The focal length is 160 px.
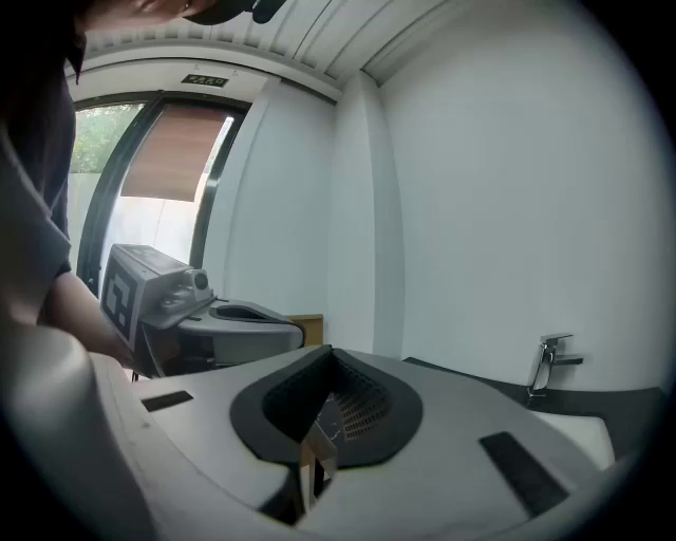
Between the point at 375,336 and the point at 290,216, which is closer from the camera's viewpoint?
the point at 375,336

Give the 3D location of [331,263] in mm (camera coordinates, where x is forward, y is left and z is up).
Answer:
(832, 42, 28)

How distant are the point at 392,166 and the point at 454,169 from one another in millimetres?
314

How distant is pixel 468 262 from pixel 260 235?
85.6 cm

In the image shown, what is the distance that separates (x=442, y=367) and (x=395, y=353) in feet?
0.654

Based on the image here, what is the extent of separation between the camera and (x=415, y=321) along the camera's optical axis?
2.041ft

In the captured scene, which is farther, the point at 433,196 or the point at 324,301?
the point at 324,301

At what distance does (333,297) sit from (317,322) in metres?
0.152

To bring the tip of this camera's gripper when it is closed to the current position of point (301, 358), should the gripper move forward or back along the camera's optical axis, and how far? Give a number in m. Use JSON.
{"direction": "back", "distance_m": 0.019}

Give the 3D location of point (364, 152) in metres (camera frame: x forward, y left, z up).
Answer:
(0.665, -0.124, 0.560)

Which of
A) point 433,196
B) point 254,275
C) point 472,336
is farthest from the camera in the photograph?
point 254,275

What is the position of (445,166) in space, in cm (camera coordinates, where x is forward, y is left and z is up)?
(51.7, -43.5, 42.0)

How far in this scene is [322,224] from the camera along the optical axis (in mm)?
857

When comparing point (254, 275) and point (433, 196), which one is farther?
point (254, 275)

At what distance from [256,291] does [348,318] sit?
1.410 ft

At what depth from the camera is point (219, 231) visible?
1.914 feet

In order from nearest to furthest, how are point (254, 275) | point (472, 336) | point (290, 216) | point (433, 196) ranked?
point (472, 336)
point (433, 196)
point (254, 275)
point (290, 216)

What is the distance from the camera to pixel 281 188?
2.453ft

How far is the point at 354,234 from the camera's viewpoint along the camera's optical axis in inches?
27.47

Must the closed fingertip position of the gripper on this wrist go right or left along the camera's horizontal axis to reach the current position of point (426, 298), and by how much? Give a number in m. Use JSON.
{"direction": "right", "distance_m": 0.359}

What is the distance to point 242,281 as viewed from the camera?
0.638 m

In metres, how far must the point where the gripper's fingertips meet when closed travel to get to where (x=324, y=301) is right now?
0.741

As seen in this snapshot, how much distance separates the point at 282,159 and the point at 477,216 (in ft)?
3.121

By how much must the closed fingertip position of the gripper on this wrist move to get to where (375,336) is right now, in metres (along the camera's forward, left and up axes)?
(0.461, -0.144, -0.202)

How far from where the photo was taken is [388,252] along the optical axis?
630 mm

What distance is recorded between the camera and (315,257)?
0.824 m

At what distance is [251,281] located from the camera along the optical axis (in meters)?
0.659
